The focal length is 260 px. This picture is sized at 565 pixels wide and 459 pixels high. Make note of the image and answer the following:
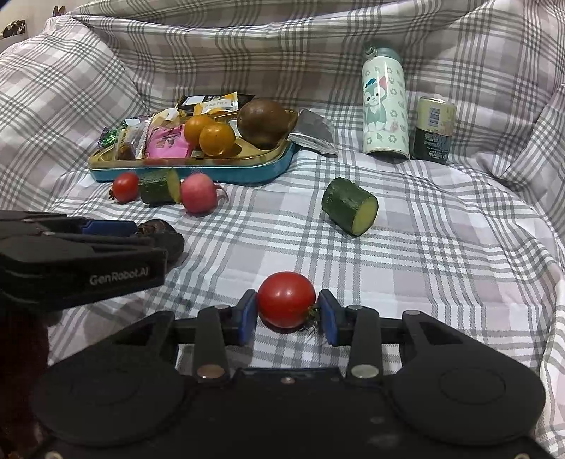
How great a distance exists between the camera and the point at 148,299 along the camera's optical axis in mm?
169

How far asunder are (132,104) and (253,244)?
0.418 meters

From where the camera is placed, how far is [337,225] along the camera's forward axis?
0.227 m

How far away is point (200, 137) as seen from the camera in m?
0.252

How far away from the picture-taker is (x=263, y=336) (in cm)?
15.2

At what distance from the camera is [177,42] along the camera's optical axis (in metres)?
0.329

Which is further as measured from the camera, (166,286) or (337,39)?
(337,39)

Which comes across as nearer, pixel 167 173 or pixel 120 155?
pixel 167 173

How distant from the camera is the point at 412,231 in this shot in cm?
22.0

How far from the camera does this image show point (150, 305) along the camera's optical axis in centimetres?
16.5

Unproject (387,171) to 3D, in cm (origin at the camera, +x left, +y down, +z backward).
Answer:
(-11.7, -7.2, -29.6)

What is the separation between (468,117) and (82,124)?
617mm

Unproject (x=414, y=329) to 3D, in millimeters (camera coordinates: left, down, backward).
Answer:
(-41, 32, -76)

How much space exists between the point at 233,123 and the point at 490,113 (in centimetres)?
38.3

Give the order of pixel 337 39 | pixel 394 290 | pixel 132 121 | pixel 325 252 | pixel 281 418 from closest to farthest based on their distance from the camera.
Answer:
pixel 281 418, pixel 394 290, pixel 325 252, pixel 337 39, pixel 132 121

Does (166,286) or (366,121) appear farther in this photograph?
(366,121)

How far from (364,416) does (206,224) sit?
21.2 cm

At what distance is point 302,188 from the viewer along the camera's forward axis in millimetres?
264

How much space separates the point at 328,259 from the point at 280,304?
80mm

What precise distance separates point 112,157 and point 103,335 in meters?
0.272

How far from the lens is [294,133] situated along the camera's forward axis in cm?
30.4

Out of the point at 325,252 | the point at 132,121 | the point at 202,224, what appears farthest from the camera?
the point at 132,121

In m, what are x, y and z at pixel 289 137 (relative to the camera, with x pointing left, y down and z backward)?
(0.000, -0.113, -0.302)
